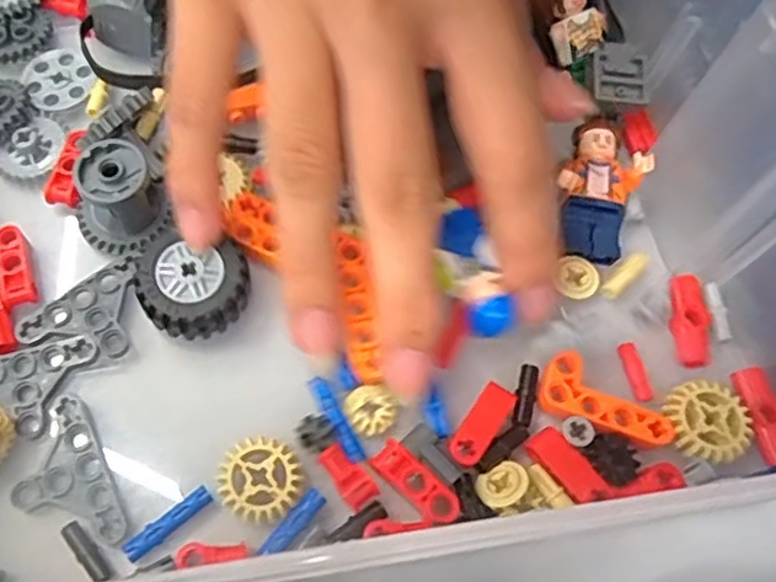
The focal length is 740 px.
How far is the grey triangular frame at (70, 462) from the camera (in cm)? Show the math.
Opposite edges: (76, 396), (22, 511)
Physical size ≈ 3.1 cm
Size in pixels = √((76 − 22)² + (511 − 396)²) = 127 px
Depth = focal length × physical size ÷ size in pixels = 740 × 3.1 ÷ 127 = 18.1 cm
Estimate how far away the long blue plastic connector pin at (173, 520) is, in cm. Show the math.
Opposite edges: (126, 558), (208, 488)
Physical size ≈ 2.5 cm
Size in pixels = √((208 − 126)² + (558 − 488)²) = 108 px
Depth = focal length × physical size ÷ size in pixels = 740 × 2.5 ÷ 108 = 17.1 cm
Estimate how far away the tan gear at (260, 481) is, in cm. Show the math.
Opposite edges: (215, 481), (306, 481)
Physical size ≈ 2.2 cm
Size in pixels = 306 − 215 = 91 px
Depth = focal length × physical size ÷ size in pixels = 740 × 2.2 ÷ 91 = 17.9 cm
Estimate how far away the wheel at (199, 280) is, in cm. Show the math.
Opposite edges: (133, 286), (251, 286)
Physical size ≈ 3.1 cm
Size in pixels = 251 − 133 = 118 px
Depth = focal length × physical size ÷ size in pixels = 740 × 3.1 ÷ 118 = 19.4 cm
